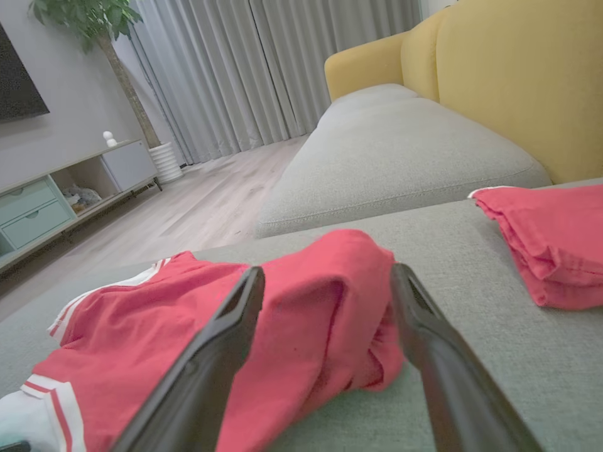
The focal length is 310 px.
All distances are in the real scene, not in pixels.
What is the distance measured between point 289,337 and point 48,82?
3.302m

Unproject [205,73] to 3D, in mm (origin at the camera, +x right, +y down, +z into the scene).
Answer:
(-1021, -1628, 3527)

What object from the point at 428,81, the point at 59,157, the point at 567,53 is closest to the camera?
the point at 567,53

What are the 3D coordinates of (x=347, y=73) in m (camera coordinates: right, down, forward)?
(0.371, -1.213, 2.546)

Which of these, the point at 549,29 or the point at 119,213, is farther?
the point at 119,213

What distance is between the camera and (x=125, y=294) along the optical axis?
29.6cm

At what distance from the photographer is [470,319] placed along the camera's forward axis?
0.630 ft

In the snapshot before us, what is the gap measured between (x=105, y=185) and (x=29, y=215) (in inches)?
27.89

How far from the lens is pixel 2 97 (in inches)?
83.65

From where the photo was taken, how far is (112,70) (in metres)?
3.181

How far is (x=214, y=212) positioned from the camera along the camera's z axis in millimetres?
1926

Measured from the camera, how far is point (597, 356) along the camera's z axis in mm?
147

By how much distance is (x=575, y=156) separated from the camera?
46.4cm

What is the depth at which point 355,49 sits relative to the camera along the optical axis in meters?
2.490

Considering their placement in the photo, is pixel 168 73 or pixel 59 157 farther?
pixel 168 73

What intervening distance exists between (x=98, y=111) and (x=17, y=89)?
2.361 ft

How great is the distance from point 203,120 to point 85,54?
3.867 feet

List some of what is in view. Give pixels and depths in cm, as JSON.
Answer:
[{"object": "yellow backrest", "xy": [580, 76], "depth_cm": 42.8}, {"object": "low media console", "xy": [27, 207], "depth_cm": 188.9}]
